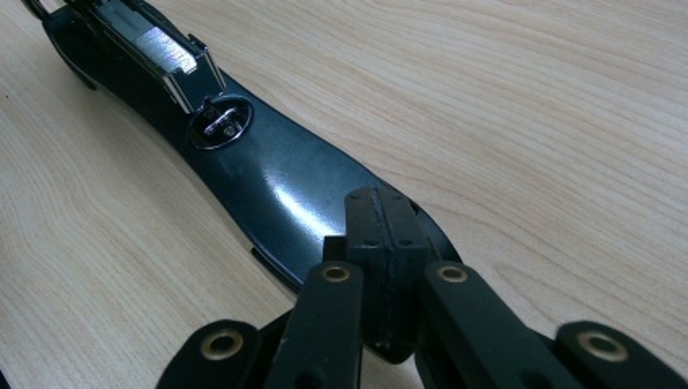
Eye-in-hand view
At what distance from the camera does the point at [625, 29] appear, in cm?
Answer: 17.2 cm.
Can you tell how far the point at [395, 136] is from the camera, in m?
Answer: 0.152 m.
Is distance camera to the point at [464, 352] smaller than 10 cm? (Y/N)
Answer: Y.
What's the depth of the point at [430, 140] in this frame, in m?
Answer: 0.149 m.
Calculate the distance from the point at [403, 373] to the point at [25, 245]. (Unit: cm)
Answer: 15.3 cm.
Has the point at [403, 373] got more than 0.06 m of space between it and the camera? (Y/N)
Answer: Y.
